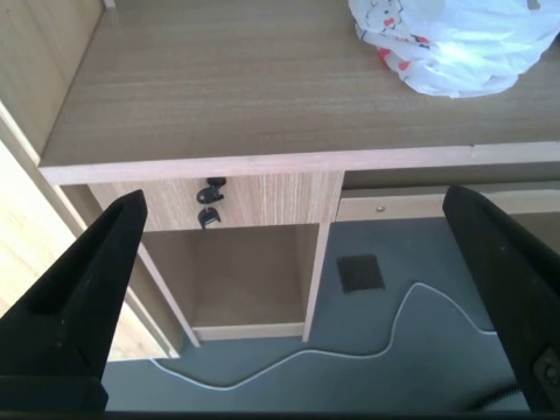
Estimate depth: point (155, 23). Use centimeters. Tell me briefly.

Somewhere near 58.5 cm.

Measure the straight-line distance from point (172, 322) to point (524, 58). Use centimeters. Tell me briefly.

Roughly 79.7 cm in a straight line.

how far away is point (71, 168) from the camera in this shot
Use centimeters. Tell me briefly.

It's about 41.0 cm away.

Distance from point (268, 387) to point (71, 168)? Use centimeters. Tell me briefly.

75.8 cm or so.

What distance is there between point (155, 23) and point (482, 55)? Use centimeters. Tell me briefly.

About 44.8 cm.

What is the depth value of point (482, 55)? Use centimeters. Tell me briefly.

Looks like 41.0 cm.

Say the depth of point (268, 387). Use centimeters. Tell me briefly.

The depth is 95.7 cm.

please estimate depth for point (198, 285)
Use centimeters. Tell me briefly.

It's 96.5 cm away.

